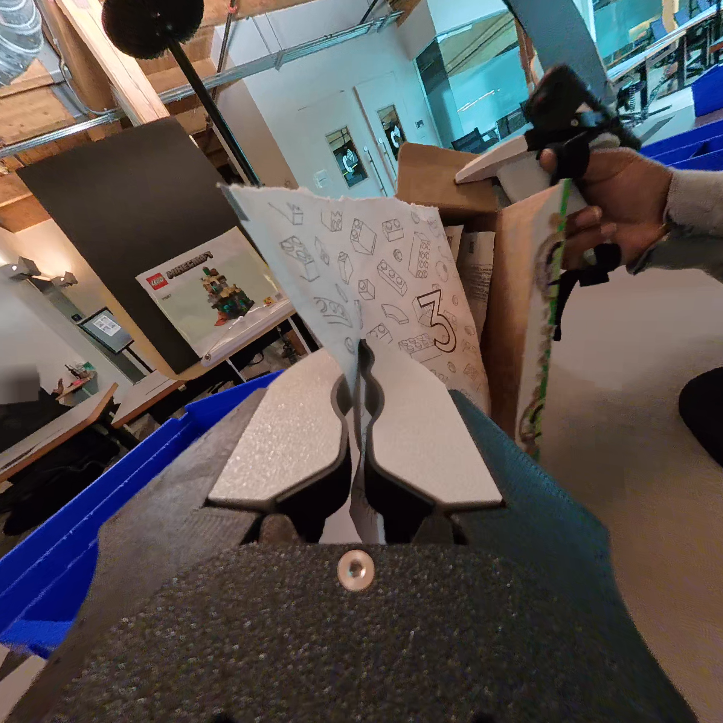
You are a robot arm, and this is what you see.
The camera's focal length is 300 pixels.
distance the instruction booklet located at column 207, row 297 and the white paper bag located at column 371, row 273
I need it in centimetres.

50.6 centimetres

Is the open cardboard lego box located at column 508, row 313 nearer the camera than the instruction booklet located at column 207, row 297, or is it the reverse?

the open cardboard lego box

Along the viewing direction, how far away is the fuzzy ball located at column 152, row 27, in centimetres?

119.8 centimetres

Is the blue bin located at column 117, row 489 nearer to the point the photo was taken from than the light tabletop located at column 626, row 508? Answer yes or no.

no

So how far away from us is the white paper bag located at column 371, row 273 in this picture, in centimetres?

14.0 centimetres

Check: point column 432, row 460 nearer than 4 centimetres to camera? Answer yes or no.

no

